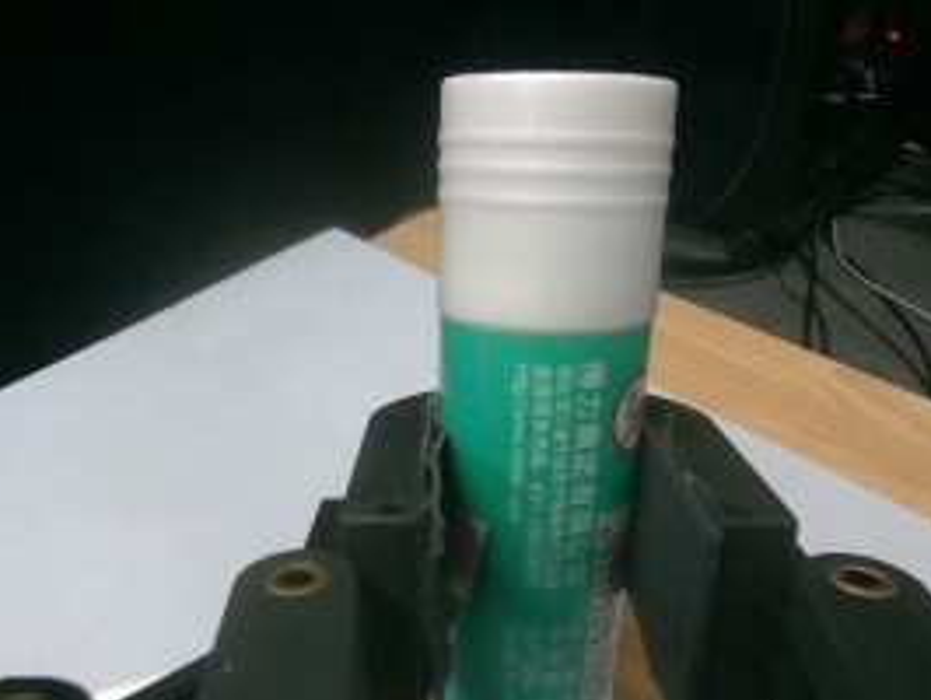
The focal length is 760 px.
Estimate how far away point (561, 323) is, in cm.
8.5
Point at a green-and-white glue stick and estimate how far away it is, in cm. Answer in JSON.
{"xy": [558, 138], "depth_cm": 7.9}
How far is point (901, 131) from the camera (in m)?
1.748
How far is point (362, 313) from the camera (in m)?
0.440
